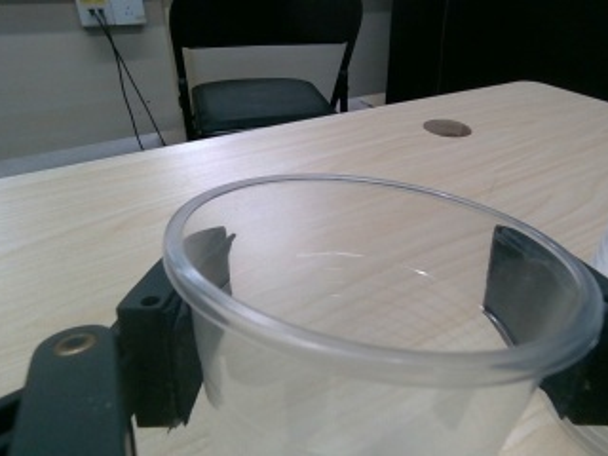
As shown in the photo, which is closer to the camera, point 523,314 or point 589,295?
point 589,295

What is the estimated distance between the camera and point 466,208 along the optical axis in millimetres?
114

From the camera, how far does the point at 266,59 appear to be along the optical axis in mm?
1390

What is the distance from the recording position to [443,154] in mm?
365

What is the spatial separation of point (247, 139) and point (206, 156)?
0.160 feet

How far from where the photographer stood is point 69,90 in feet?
3.908

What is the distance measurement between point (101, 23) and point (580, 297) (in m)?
1.352

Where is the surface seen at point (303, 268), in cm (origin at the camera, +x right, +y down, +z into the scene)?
(0.0, 1.3, 13.3)

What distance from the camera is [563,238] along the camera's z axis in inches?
10.32

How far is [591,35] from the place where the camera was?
90.1 cm

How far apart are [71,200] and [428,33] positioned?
1315 millimetres

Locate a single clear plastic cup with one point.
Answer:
[382, 293]

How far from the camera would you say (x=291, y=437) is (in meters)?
0.063

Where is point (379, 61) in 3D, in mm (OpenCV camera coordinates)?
(303, -669, 1639)

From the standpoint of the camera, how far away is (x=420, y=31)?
130.5 centimetres

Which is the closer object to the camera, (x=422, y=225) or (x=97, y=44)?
(x=422, y=225)
